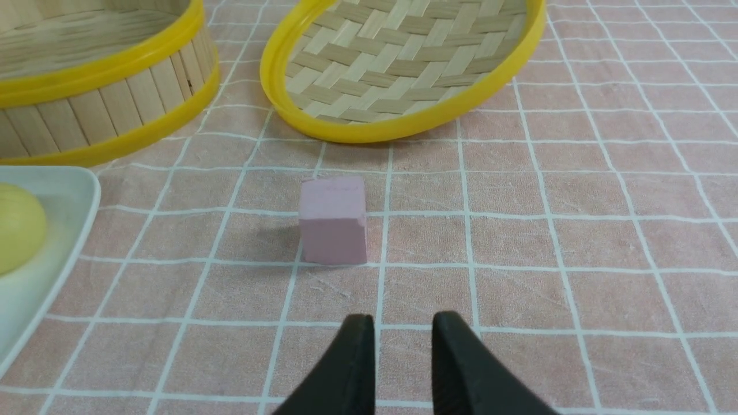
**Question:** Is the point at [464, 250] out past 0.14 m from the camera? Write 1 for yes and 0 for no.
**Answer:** 1

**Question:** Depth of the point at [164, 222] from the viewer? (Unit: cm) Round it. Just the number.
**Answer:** 33

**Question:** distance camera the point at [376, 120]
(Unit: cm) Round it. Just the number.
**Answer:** 38

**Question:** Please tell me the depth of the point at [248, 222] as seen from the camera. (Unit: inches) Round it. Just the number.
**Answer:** 13

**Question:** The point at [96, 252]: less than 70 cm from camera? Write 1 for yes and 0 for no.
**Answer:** 1

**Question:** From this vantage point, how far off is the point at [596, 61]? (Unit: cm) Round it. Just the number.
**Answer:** 46

